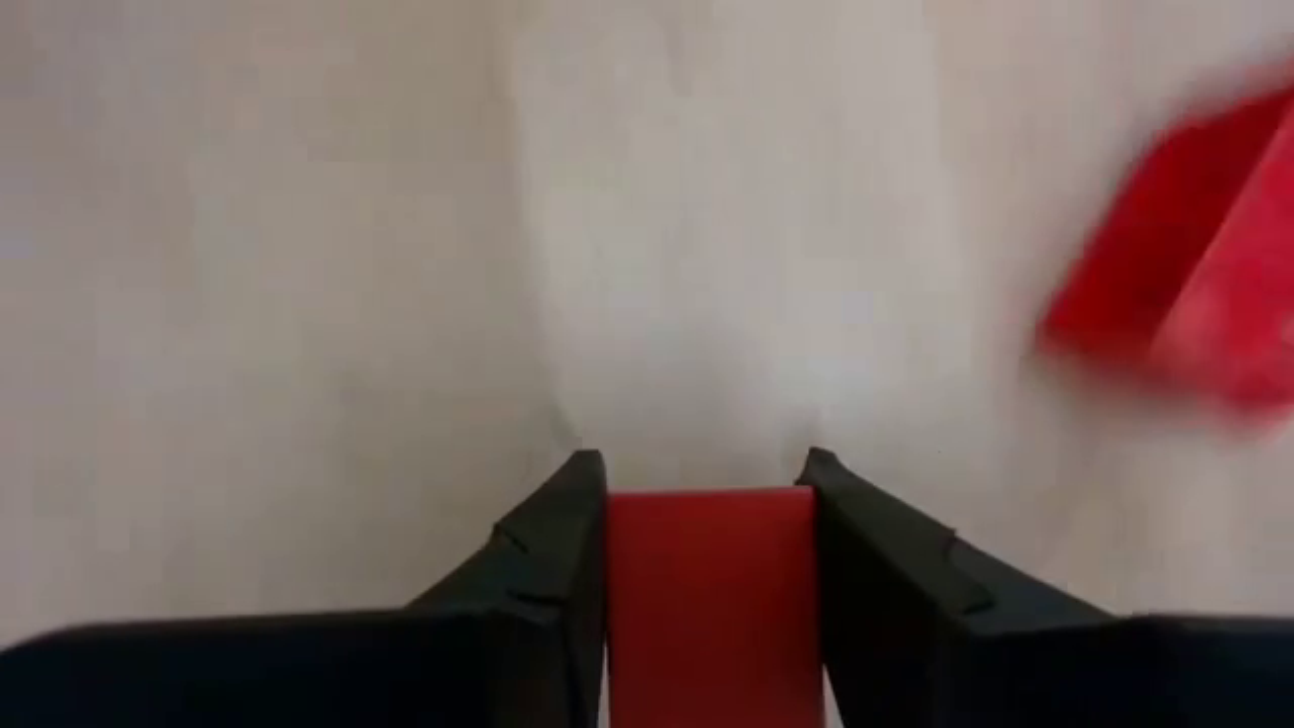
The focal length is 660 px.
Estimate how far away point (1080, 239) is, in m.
0.145
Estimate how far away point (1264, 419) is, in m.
0.121
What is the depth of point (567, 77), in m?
0.147
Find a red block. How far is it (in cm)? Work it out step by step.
Location: (712, 569)
Endpoints: (608, 614), (816, 607)
Span in the image = √((816 - 608)² + (614 - 607)²) = 208 px
Real span ≈ 2.7 cm
Distance from the camera = focal length · real span / span in the image = 660 · 2.7 / 208 = 8.6 cm
